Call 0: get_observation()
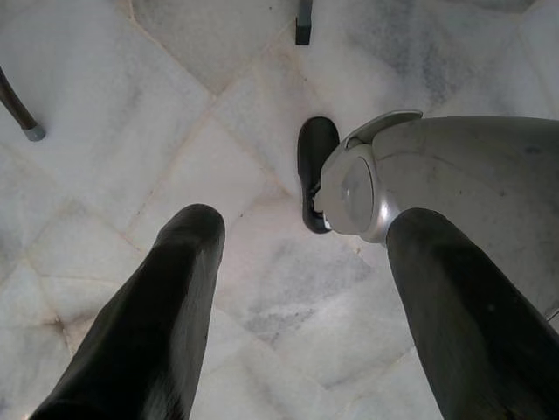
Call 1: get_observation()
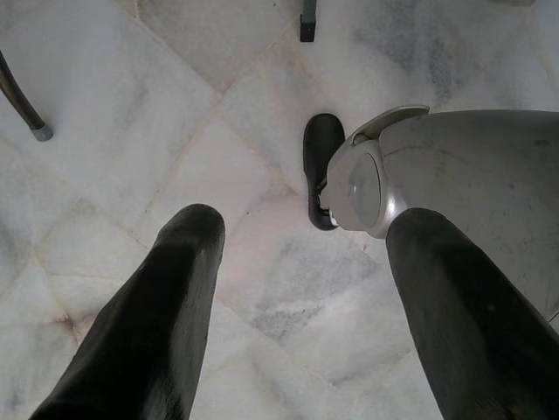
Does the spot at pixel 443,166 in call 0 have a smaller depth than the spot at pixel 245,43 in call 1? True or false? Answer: True
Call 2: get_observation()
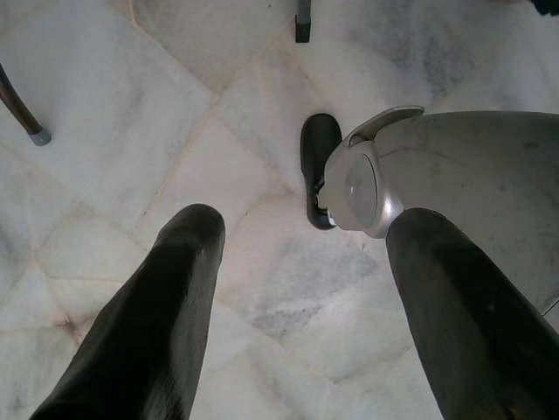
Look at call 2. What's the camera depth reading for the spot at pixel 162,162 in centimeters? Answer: 58.9 centimeters
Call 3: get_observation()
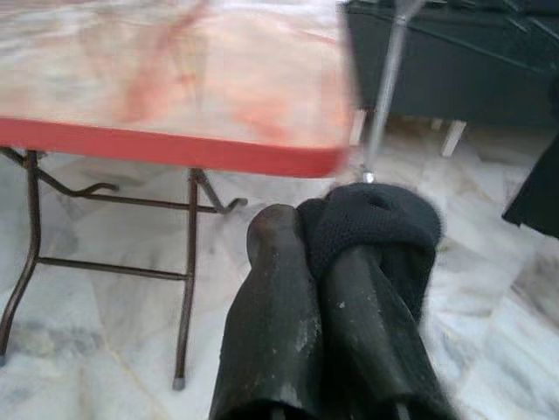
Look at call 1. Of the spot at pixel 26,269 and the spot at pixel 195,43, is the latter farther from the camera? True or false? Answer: False
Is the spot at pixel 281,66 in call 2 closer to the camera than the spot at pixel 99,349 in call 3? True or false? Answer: True
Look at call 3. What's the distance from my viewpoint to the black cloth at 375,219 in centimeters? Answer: 8.1 centimeters
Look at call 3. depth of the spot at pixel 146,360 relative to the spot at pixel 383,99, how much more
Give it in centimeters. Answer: 17.0 centimeters
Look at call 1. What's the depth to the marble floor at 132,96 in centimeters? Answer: 56.3 centimeters
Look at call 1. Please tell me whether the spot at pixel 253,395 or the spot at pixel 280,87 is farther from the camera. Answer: The spot at pixel 253,395
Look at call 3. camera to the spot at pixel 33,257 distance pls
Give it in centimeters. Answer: 81.0 centimeters
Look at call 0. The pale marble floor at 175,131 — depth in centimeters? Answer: 57.3 centimeters
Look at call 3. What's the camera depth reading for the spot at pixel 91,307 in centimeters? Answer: 91.5 centimeters
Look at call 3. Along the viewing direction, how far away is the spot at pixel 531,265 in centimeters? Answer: 106.8 centimeters
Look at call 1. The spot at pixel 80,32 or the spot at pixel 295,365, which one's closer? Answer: The spot at pixel 80,32
